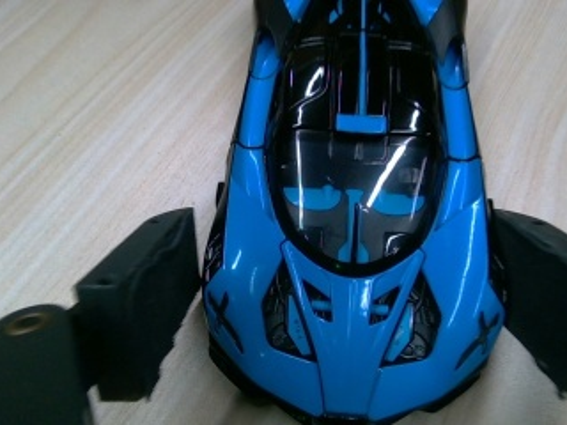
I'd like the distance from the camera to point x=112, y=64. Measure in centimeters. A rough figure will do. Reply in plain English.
The camera sees point x=112, y=64 at a depth of 15 centimeters.
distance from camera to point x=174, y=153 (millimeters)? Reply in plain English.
The camera sees point x=174, y=153 at a depth of 130 millimeters.
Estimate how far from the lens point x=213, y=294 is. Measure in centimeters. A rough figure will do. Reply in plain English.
From the viewpoint of this photo, point x=213, y=294 is 9 centimeters away.
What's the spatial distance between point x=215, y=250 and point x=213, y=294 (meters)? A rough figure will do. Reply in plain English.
Straight-line distance, point x=215, y=250 to point x=213, y=294: 0.01 meters.
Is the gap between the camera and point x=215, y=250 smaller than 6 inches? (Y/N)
Y
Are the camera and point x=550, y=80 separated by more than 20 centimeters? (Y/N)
N
